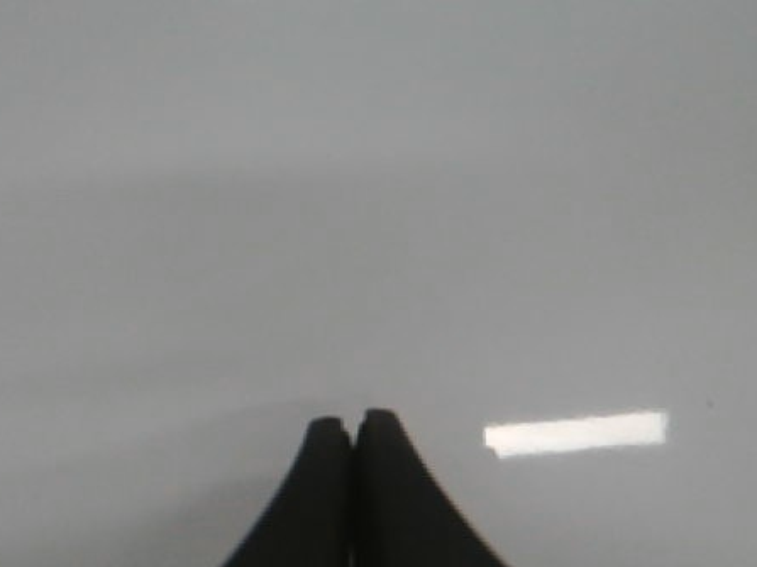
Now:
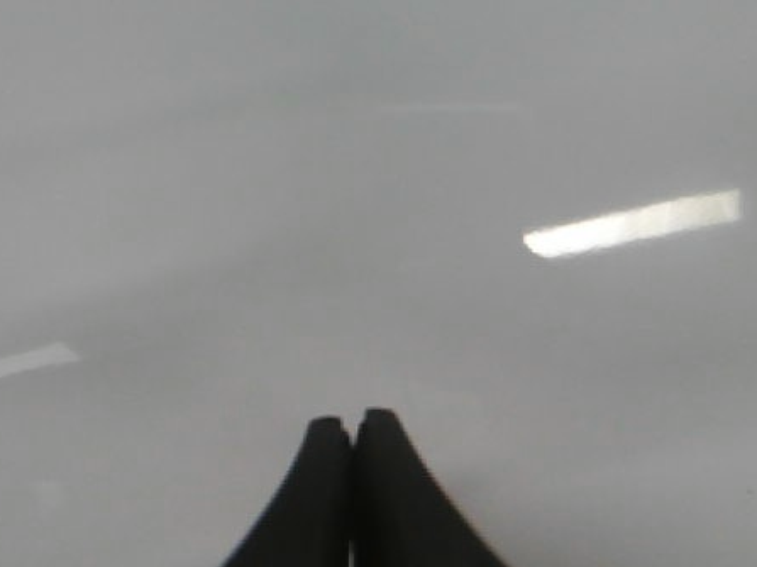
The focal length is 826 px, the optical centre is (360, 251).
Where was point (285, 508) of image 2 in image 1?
on the gripper
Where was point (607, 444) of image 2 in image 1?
[524, 395]
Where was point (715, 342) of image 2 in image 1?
[664, 288]
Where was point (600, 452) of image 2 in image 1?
[515, 405]
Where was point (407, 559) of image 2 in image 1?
on the gripper
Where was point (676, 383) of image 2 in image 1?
[615, 330]
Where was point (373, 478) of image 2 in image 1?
on the gripper
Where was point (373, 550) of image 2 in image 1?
on the gripper
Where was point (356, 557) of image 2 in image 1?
on the gripper
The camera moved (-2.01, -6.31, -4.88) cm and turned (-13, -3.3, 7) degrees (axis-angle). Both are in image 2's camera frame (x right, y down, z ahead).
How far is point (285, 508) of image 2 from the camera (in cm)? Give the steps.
Match in image 1: it moves with the camera, so can't triangulate
Depth by eye ≈ 8.8 cm
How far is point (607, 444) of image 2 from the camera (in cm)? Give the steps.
Match in image 1: (524, 395)
Lens distortion: small
Corrected for the turn = (524, 395) rotated by (13, 3.3, -7) degrees = (577, 183)
Parallax in y = 183 - 444 = -261 px
Pixels from centre = 183 - 251 = -68 px
Depth = (focal length · move down - pixels from centre · move ahead) / parallax = (826 · (-6.31) - (-68) · (-4.88)) / (-261) = (-5212.06 - 331.84) / (-261) = -5543.9 / (-261) = 21.2 cm
